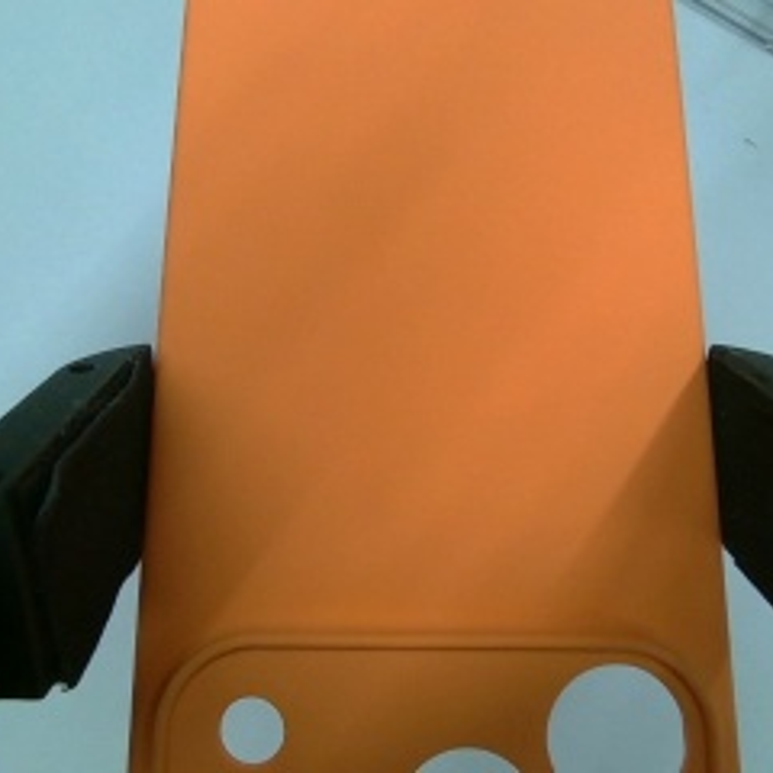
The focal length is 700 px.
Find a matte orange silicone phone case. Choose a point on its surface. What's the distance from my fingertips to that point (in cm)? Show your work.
Where the fingertips would meet: pixel (445, 399), depth ≈ 11.2 cm
Matte orange silicone phone case: pixel (433, 539), depth ≈ 9.0 cm
Ahead = object depth - fingertip depth = 9.0 - 11.2 = -2.2 cm
Right of the fingertips ≈ -0.3 cm
Down from the fingertips ≈ 1.8 cm
Total distance = sqrt(ahead^2 + right^2 + down^2) = sqrt((-2.2)^2 + (-0.3)^2 + 1.8^2) = 2.9 cm
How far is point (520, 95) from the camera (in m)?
0.101
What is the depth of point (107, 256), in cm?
22.9
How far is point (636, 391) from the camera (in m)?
0.094
